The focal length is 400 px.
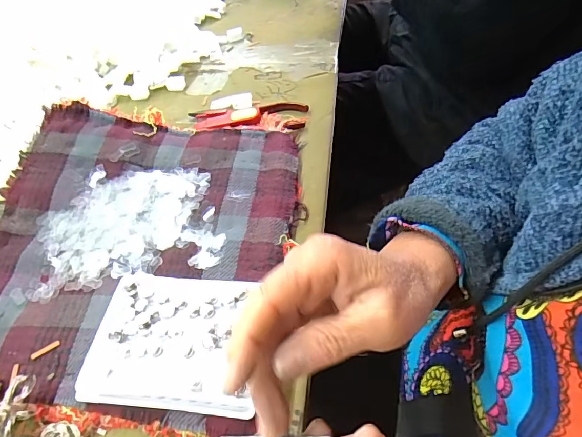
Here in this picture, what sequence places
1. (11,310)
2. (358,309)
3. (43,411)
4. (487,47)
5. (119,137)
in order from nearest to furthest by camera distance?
(358,309) → (43,411) → (11,310) → (119,137) → (487,47)

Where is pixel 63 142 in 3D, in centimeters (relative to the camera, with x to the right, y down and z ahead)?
(-25.2, -8.4, 43.2)

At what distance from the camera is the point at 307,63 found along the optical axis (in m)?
0.602

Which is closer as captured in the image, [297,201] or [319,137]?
[297,201]

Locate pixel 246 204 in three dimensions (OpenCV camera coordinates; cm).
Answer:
(-4.5, -1.3, 39.4)

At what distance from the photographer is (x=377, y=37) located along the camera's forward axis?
3.197ft

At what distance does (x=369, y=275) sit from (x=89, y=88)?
56.3cm

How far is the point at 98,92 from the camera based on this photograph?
58.9cm

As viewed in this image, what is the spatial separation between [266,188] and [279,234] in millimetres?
61

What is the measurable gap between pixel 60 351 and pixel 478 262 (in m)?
0.313

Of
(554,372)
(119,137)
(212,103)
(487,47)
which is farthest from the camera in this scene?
(487,47)

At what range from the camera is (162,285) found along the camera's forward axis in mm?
321

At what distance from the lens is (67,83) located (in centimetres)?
58.3

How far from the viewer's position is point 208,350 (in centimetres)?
28.6

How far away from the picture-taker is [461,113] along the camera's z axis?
2.397 ft

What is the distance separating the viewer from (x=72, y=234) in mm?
376

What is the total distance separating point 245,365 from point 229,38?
63.2 cm

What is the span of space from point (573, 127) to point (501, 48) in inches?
17.60

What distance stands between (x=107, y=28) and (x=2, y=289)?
47.8cm

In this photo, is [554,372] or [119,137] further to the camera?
[119,137]

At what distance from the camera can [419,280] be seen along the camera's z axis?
0.225 m

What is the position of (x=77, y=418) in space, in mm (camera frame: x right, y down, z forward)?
(-151, 141, 277)
